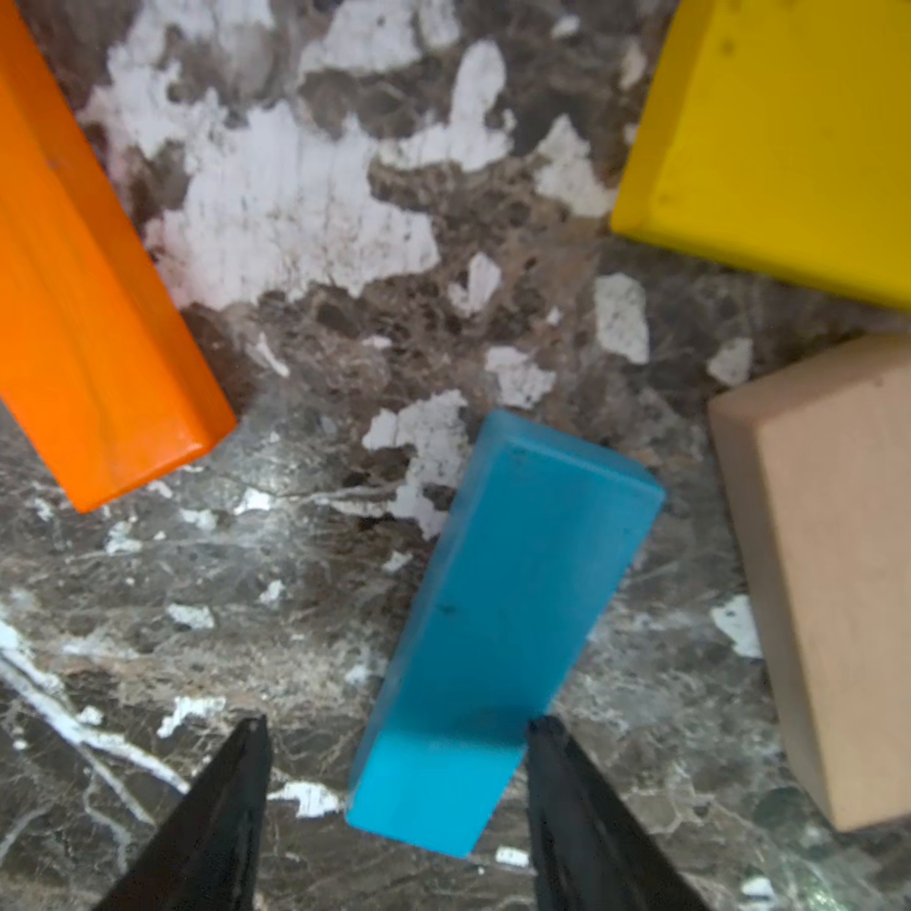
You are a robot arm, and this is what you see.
The tan block at x=837, y=438 - up or down from the gripper's centerline in the wrist image? up
What lateral offset separates the tan block at x=837, y=438 from the gripper's fingertips in mm? Count right as positive. +69
Need depth of the blue block at x=554, y=507 from the camera. (in mm) 80
How far are the gripper fingertips from the yellow block at x=878, y=149 in mm? 112
Depth estimate for the tan block at x=837, y=438, please. (in mm) 80
The blue block at x=554, y=507 is on the left or the right of the end effector? right
To center the gripper's aim on the blue block at x=554, y=507, which vertical direction in the camera picture? up
